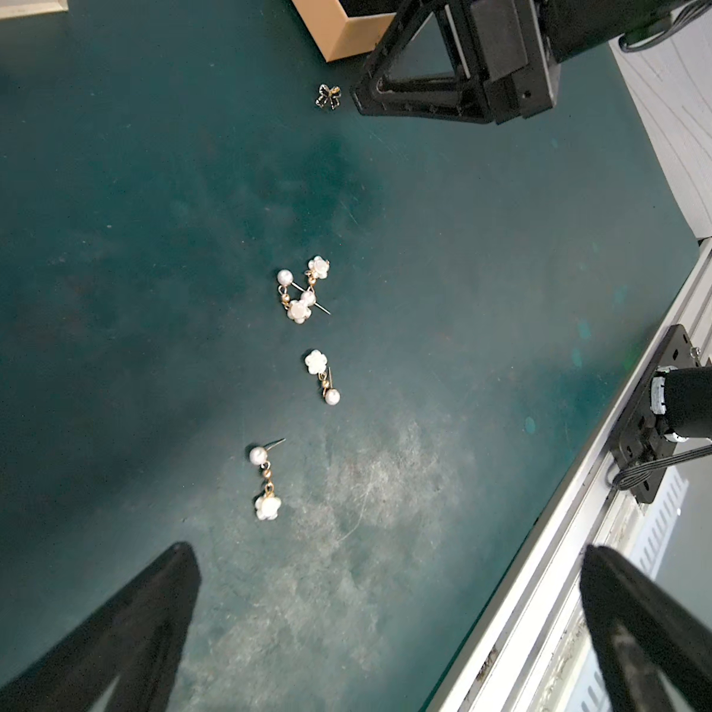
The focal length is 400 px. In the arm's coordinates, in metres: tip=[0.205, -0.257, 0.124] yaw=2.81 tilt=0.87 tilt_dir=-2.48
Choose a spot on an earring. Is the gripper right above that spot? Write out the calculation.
Earring: at (315, 362)
Spot straight below the gripper: (263, 510)
Gap right in the image ≈ 0.023 m
Gap up in the image ≈ 0.069 m
Image right, in the arm's axes = (cos(yaw), sin(yaw)) = (cos(2.81), sin(2.81)) = (-0.946, 0.326)
Image up, in the arm's axes = (-sin(yaw), cos(yaw)) = (-0.326, -0.946)
Move = gap right × image right + gap up × image up = 0.023 × (-0.946, 0.326) + 0.069 × (-0.326, -0.946) = (-0.044, -0.058) m
New position = tip + move = (0.205, -0.257) + (-0.044, -0.058) = (0.161, -0.315) m
Distance to move = √((-0.044)² + (-0.058)²) = 0.073 m
Lined up (within 0.02 m)? 0.073 ≥ 0.02, so no
